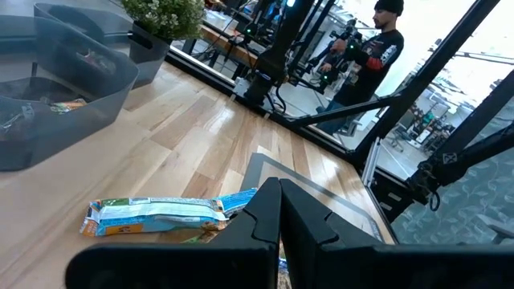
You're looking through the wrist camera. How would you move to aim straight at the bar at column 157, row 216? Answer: 4.3 inches to the left, 3.7 inches down
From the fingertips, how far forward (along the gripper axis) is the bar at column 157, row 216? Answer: 4.5 inches
